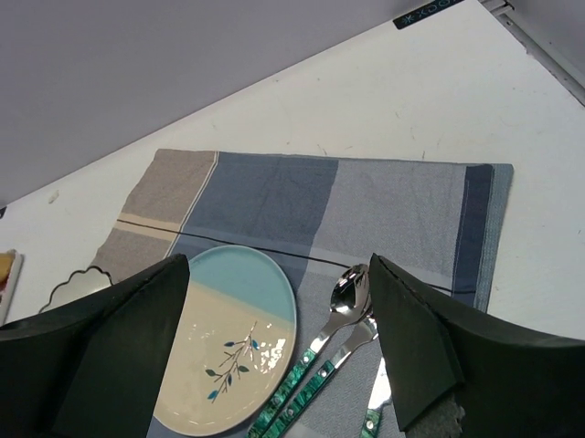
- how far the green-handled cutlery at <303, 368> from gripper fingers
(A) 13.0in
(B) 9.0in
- B
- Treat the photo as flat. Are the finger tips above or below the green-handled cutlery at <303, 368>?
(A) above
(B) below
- A
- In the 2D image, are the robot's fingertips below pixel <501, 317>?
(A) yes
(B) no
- B
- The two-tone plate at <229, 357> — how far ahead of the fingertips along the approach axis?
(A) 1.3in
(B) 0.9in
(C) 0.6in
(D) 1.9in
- D
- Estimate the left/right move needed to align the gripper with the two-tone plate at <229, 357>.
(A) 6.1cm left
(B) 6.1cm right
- A
